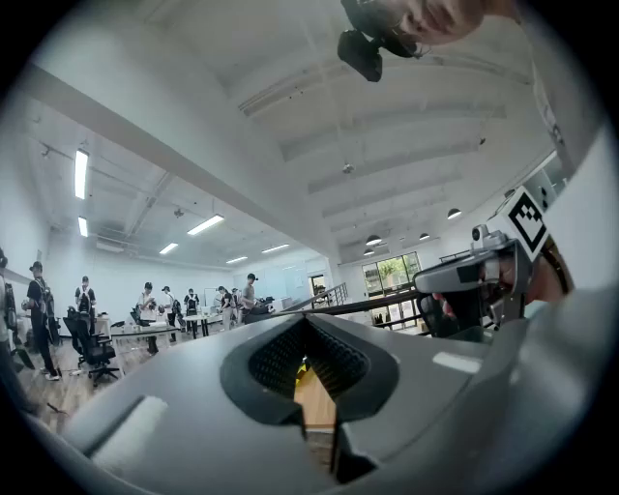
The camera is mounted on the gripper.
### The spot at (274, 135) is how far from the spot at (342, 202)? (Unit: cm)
About 329.0 cm apart.

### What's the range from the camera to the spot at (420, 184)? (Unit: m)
Maybe 4.392 m.

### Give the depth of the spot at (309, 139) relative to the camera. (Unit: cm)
245.6 cm or so.

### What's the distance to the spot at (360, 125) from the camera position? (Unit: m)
2.245 m.

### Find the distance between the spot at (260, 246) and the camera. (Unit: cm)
The spot at (260, 246) sits about 693.3 cm away.

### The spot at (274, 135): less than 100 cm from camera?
Nope

